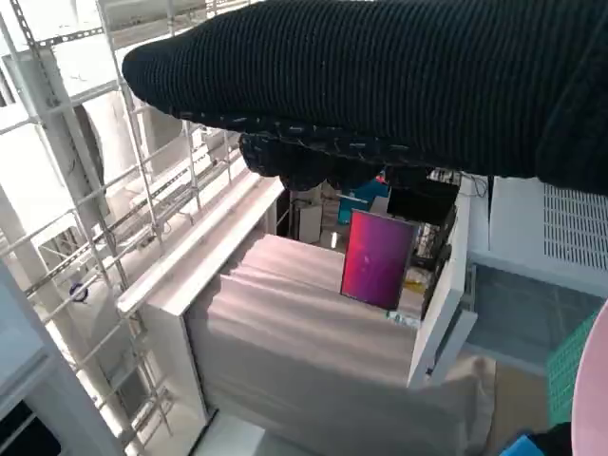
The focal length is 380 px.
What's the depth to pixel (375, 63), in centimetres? Depth: 6.6 centimetres.
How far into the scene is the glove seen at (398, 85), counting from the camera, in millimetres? The depth is 66 millimetres.
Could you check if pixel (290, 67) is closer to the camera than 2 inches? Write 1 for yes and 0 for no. 0
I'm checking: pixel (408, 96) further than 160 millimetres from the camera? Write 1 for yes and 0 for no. 0
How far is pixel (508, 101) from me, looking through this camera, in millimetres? Roughly 60 millimetres.
